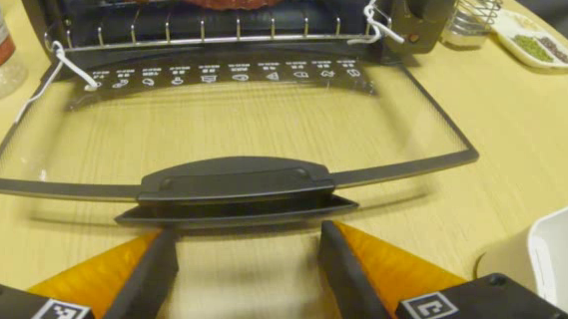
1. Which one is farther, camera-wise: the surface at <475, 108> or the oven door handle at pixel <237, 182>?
the surface at <475, 108>
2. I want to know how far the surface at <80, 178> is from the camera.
0.178 m
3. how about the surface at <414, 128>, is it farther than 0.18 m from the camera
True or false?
true
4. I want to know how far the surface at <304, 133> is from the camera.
0.223 m
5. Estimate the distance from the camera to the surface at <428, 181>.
0.210 m
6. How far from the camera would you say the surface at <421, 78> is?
0.281 m
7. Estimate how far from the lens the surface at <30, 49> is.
0.257 m
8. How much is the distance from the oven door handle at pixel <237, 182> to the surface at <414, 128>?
0.159 m
